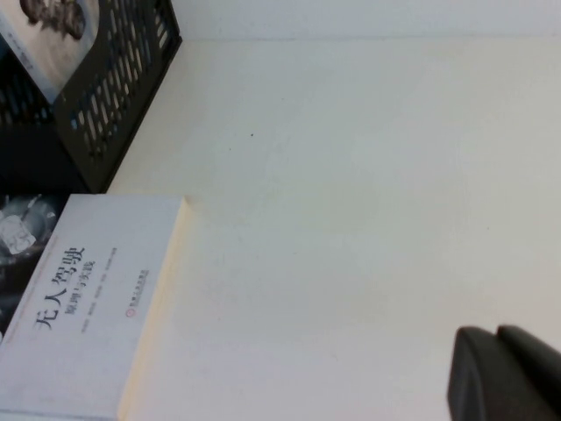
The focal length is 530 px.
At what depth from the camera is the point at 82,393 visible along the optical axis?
0.358m

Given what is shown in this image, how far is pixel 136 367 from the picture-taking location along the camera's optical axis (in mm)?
369

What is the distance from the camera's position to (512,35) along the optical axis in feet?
1.862

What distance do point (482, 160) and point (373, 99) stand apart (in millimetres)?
126

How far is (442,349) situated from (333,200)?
0.503 ft

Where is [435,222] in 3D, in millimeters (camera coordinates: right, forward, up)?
(125, 426, 0)

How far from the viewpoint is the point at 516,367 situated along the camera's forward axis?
0.095 meters

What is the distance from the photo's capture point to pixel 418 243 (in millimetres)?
414

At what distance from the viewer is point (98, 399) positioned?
0.354 metres

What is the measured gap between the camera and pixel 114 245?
43.7 cm

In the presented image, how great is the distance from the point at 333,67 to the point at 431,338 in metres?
0.324

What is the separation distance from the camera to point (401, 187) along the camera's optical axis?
453 mm

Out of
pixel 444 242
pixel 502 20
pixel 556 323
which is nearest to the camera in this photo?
pixel 556 323

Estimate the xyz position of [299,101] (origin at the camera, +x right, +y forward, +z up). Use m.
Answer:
(0.021, 0.541, 0.123)

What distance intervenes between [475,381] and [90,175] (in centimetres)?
42.5

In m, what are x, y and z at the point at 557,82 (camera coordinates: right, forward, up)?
(0.269, 0.516, 0.135)

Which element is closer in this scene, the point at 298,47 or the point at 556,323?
the point at 556,323

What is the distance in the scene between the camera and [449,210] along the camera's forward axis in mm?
432

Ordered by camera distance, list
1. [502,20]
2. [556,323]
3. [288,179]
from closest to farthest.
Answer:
[556,323], [288,179], [502,20]

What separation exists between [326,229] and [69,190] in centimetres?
23.2

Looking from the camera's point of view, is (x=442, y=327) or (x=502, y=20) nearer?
(x=442, y=327)

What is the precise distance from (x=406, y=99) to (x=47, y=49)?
0.332 metres

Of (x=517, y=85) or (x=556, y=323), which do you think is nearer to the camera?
(x=556, y=323)
